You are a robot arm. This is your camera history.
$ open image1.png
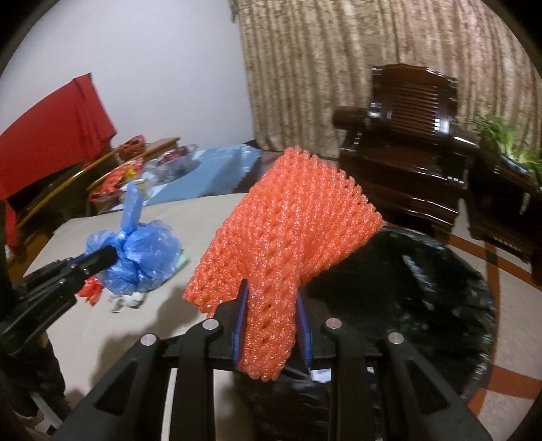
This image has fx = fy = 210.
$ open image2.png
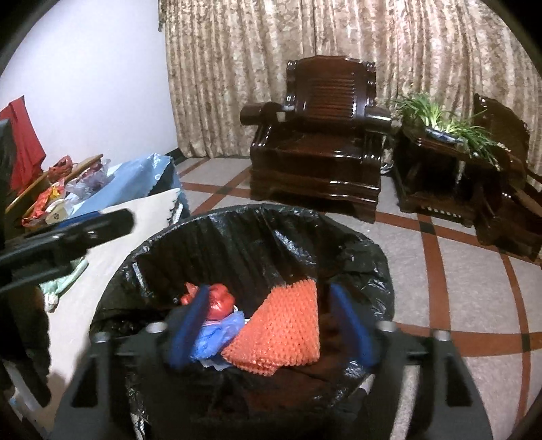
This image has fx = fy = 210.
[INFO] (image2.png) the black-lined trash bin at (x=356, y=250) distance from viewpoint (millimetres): 226
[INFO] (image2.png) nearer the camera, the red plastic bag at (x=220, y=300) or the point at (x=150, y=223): red plastic bag at (x=220, y=300)
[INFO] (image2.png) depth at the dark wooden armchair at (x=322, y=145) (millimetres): 1166
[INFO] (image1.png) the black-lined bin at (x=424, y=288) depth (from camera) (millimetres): 268
